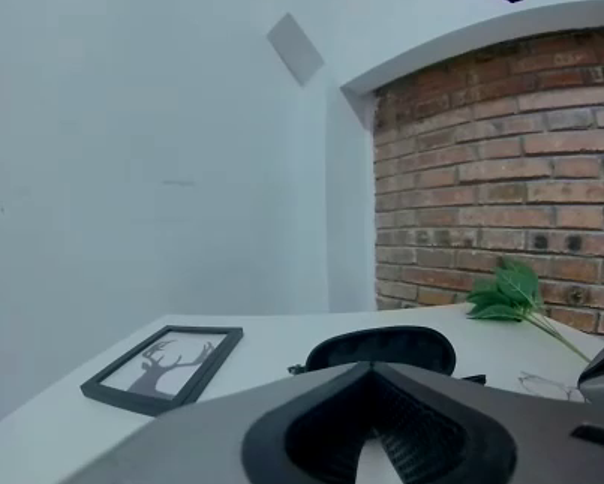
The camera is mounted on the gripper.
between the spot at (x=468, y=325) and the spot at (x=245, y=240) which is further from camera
The spot at (x=245, y=240).
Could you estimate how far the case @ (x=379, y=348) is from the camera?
Approx. 23.0 cm.
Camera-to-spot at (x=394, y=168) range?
Approx. 67.8 cm.
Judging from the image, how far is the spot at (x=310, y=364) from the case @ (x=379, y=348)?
Approx. 8.1 cm.
